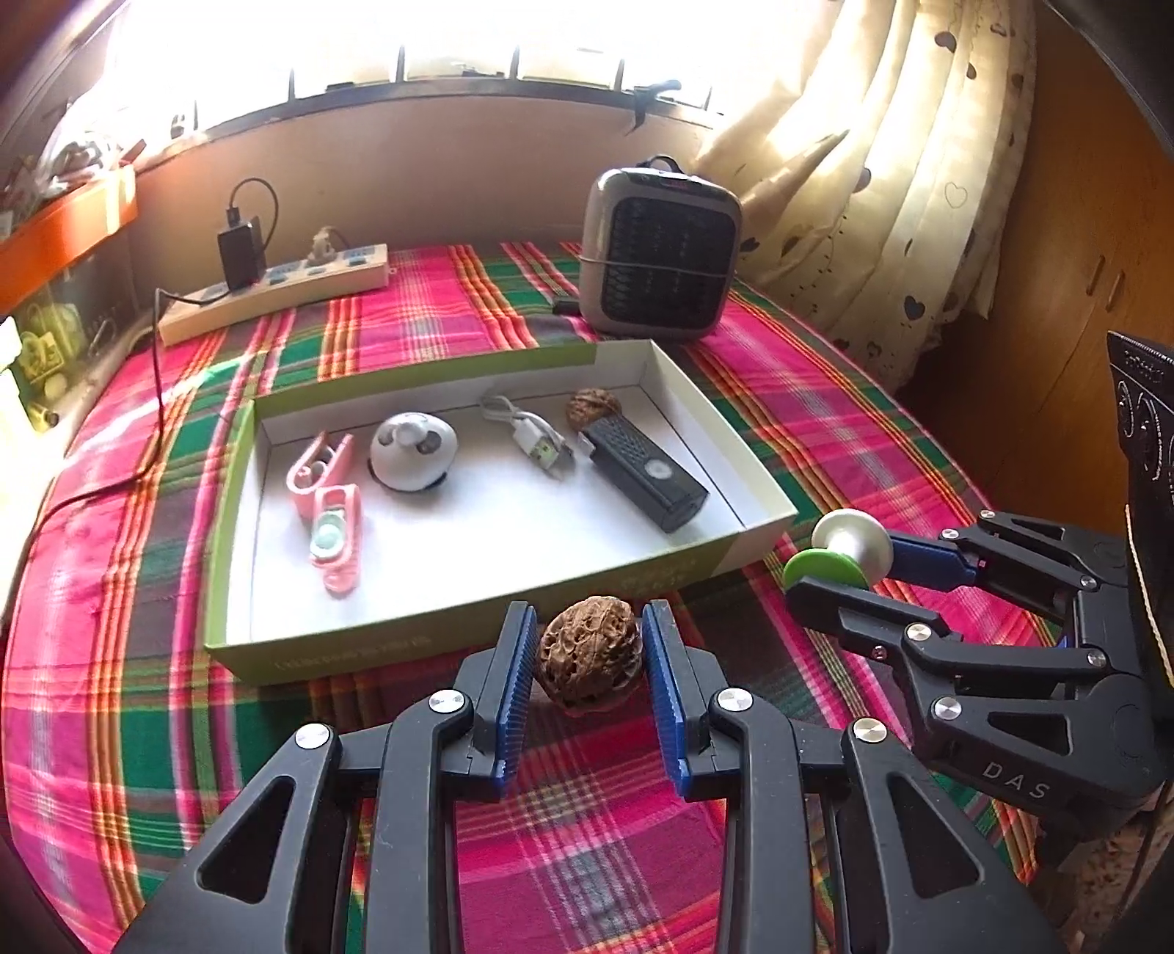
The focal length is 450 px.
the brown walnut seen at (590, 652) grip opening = 3 cm
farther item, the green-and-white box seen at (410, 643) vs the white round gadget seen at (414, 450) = The white round gadget
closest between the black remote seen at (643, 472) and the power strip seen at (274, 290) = The black remote
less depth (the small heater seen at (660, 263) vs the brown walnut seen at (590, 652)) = The brown walnut
